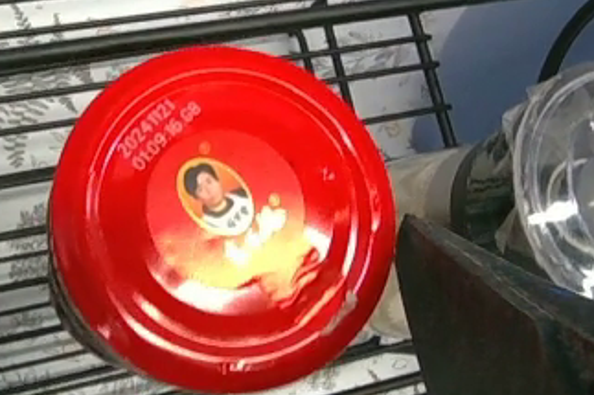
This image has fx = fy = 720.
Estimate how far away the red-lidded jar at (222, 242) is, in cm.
13.3
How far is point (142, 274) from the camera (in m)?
0.125
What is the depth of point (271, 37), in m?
0.445
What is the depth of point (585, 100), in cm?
15.7
